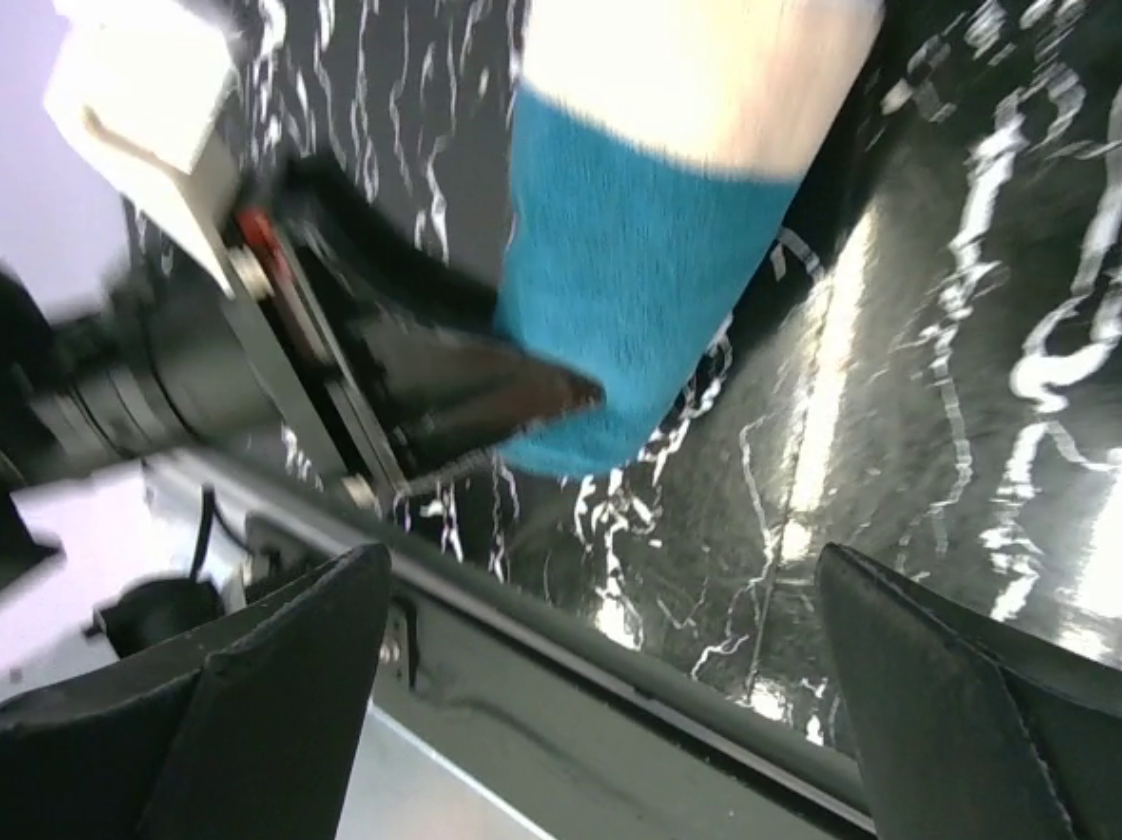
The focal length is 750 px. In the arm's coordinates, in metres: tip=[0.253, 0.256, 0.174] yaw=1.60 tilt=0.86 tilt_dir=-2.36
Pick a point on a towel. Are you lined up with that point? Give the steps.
Towel: pixel (672, 118)
Spot straight below the gripper: (881, 417)
Gap right in the image ≈ -0.030 m
Gap up in the image ≈ 0.093 m
Image right, in the arm's axes = (cos(yaw), sin(yaw)) = (cos(1.60), sin(1.60)) = (-0.029, 1.000)
Image up, in the arm's axes = (-sin(yaw), cos(yaw)) = (-1.000, -0.029)
Move = gap right × image right + gap up × image up = -0.030 × (-0.029, 1.000) + 0.093 × (-1.000, -0.029) = (-0.092, -0.033) m
Goal = tip + move = (0.253, 0.256) + (-0.092, -0.033) = (0.161, 0.223) m
Length of the move = √((-0.092)² + (-0.033)²) = 0.098 m
Lined up (within 0.02 m)? 0.098 ≥ 0.02, so no
